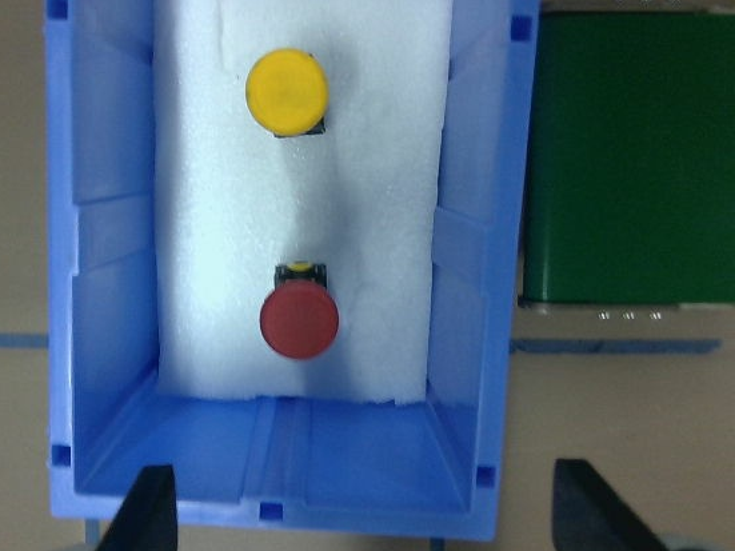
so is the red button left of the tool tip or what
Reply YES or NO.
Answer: YES.
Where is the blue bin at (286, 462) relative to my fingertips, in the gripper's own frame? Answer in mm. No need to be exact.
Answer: Left by 27mm, then down by 63mm, then forward by 147mm.
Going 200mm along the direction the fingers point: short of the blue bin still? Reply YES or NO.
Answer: NO.
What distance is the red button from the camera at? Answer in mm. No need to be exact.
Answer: 296mm.
